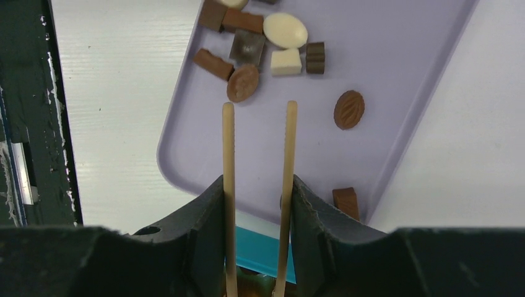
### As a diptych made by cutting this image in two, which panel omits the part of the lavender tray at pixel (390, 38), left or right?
Left.

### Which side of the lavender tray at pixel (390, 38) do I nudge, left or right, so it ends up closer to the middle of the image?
Right.

